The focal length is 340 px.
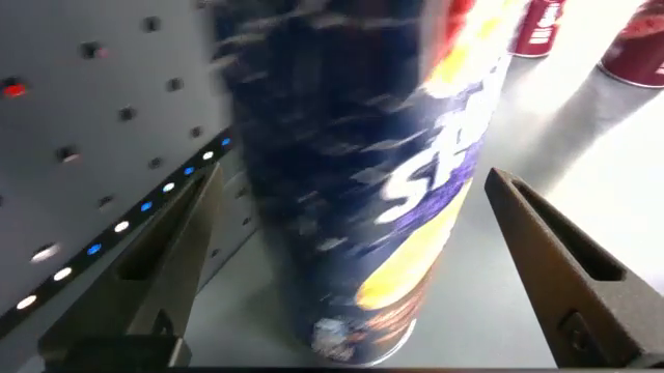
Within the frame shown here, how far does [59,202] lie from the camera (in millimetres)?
117

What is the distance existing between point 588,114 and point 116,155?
0.36 metres

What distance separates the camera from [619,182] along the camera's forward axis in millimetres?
245

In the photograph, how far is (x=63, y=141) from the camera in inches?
4.38

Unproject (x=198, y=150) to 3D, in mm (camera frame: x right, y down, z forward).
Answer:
(-62, -21, 161)

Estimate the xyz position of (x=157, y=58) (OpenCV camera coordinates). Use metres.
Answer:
(-0.064, -0.051, 0.126)

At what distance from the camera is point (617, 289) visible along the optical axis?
3.03 inches

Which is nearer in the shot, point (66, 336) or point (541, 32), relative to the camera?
point (66, 336)

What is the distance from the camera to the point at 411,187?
8.2 cm

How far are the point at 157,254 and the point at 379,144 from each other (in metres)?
0.06

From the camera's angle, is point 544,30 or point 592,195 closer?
point 592,195

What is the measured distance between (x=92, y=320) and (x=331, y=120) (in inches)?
2.42

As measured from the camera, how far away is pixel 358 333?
0.423 feet

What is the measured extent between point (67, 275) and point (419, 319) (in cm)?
15.6

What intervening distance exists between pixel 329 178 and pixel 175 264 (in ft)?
0.15

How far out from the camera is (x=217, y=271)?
0.632 feet

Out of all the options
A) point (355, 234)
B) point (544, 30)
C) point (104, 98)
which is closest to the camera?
point (355, 234)

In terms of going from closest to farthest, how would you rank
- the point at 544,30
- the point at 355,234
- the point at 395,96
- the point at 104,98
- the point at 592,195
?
1. the point at 395,96
2. the point at 355,234
3. the point at 104,98
4. the point at 592,195
5. the point at 544,30

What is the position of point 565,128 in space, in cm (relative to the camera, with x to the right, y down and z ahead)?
(20.0, -5.6, 28.9)

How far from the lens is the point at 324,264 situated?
0.10m

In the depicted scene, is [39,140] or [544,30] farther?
[544,30]

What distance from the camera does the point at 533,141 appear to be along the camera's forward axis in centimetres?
27.7

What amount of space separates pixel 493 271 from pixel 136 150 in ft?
0.62
